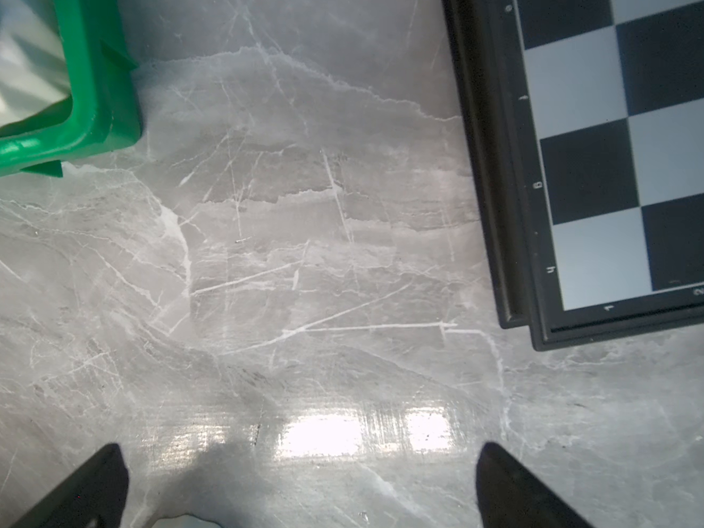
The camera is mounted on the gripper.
What's the z-distance of pixel (670, 226) from the camera? Reply in plain English.
Answer: Roughly 174 millimetres.
What is the direct line distance between pixel (432, 119) and pixel (72, 182)? Reply in plain English.
Answer: Around 218 millimetres.
how far between pixel (635, 132) and the chequered board located at (662, 130)
Reply in plain English.
Answer: roughly 10 millimetres
Find the depth of pixel (642, 129). Reply in plain English.
Answer: The camera is 169 millimetres from pixel (642, 129).
Distance between pixel (642, 129) and pixel (670, 226) please
Reply in plain English.
Answer: Somewhere around 40 millimetres.
